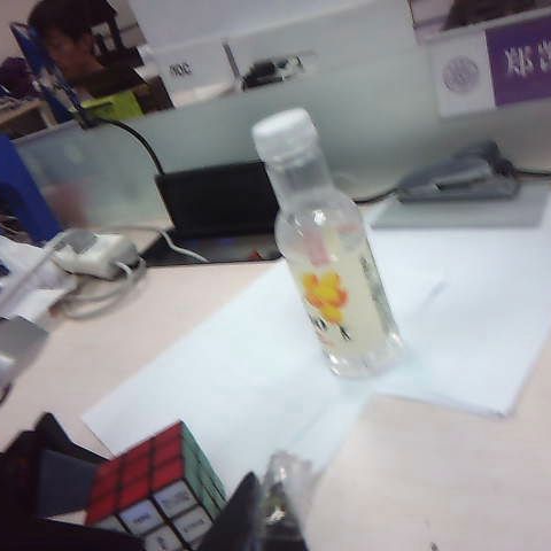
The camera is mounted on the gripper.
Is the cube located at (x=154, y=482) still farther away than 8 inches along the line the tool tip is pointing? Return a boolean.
False
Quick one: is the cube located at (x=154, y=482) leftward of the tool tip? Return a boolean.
True
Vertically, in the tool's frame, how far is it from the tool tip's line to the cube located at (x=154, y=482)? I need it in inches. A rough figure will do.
6 inches down
